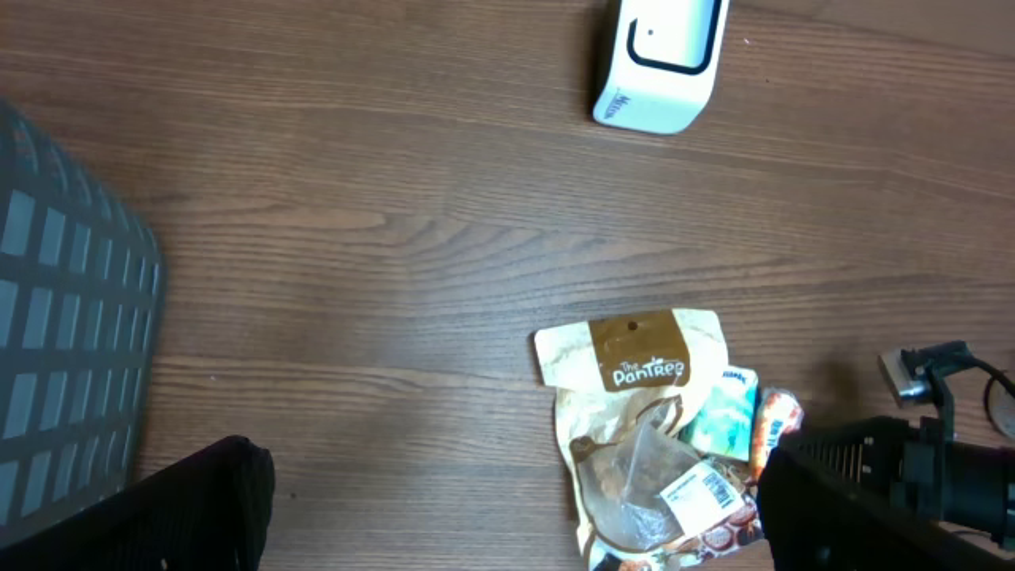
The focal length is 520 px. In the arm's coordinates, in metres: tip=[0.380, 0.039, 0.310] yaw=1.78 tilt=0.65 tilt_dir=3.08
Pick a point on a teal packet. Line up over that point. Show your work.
Teal packet: pixel (717, 433)
Going straight down, the gripper lands at: (427, 396)
Gap right in the picture ~ 0.230 m
Gap up in the picture ~ -0.028 m
Picture right, in the arm's axes = (cos(yaw), sin(yaw)) = (cos(1.78), sin(1.78)) = (-0.208, 0.978)
Picture up, in the arm's axes = (-sin(yaw), cos(yaw)) = (-0.978, -0.208)
Move = gap right * picture right + gap up * picture up = 0.230 * (-0.208, 0.978) + (-0.028) * (-0.978, -0.208) = (-0.020, 0.231) m
Goal = tip + move = (0.380, 0.039) + (-0.020, 0.231) = (0.360, 0.270) m
Length of the move = sqrt((-0.020)**2 + 0.231**2) = 0.232 m
Lined up already (within 0.02 m)? 0.232 >= 0.02, so no
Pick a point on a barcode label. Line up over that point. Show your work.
Barcode label: pixel (703, 498)
Going straight down, the gripper lands at: (427, 396)
Gap right in the picture ~ 0.196 m
Gap up in the picture ~ -0.070 m
Picture right, in the arm's axes = (cos(yaw), sin(yaw)) = (cos(1.78), sin(1.78)) = (-0.208, 0.978)
Picture up, in the arm's axes = (-sin(yaw), cos(yaw)) = (-0.978, -0.208)
Move = gap right * picture right + gap up * picture up = 0.196 * (-0.208, 0.978) + (-0.070) * (-0.978, -0.208) = (0.028, 0.206) m
Goal = tip + move = (0.380, 0.039) + (0.028, 0.206) = (0.408, 0.245) m
Length of the move = sqrt(0.028**2 + 0.206**2) = 0.208 m
Lined up already (within 0.02 m)? 0.208 >= 0.02, so no
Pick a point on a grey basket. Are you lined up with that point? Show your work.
Grey basket: pixel (83, 264)
Going straight down, the gripper lands at: (427, 396)
Gap right in the picture ~ -0.178 m
Gap up in the picture ~ 0.070 m
Picture right, in the arm's axes = (cos(yaw), sin(yaw)) = (cos(1.78), sin(1.78)) = (-0.208, 0.978)
Picture up, in the arm's axes = (-sin(yaw), cos(yaw)) = (-0.978, -0.208)
Move = gap right * picture right + gap up * picture up = -0.178 * (-0.208, 0.978) + 0.070 * (-0.978, -0.208) = (-0.031, -0.189) m
Goal = tip + move = (0.380, 0.039) + (-0.031, -0.189) = (0.349, -0.150) m
Length of the move = sqrt((-0.031)**2 + (-0.189)**2) = 0.192 m
Lined up (within 0.02 m)? 0.192 >= 0.02, so no
